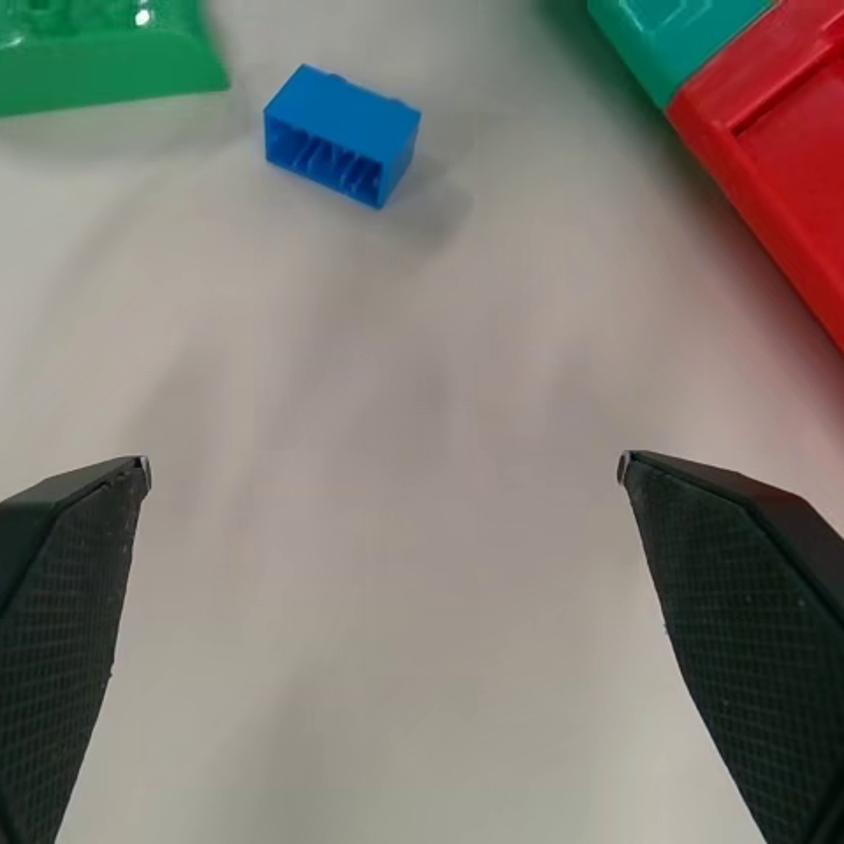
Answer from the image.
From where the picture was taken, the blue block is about 165 millimeters away.
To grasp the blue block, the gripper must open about 25 millimeters.
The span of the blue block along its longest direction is 38 millimeters.
